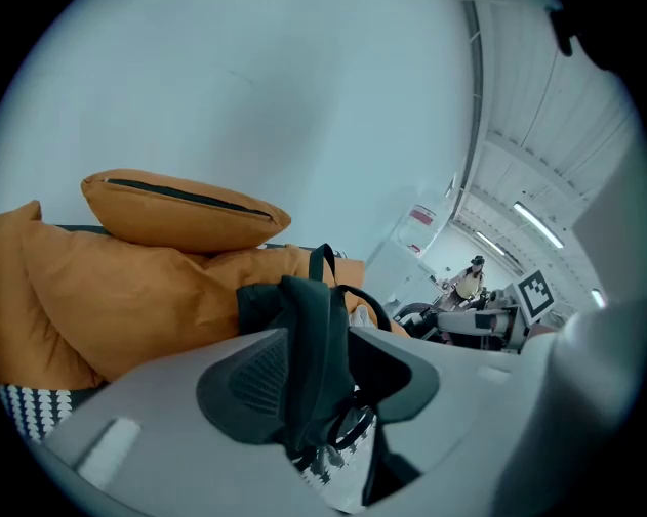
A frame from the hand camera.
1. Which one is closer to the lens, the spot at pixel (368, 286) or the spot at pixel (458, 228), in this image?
spot at pixel (368, 286)
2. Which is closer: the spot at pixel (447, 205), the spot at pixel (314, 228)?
spot at pixel (314, 228)
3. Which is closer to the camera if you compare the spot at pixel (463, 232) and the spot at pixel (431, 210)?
spot at pixel (431, 210)
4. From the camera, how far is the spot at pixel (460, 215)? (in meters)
4.12
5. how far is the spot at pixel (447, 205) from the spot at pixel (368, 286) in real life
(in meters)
0.85
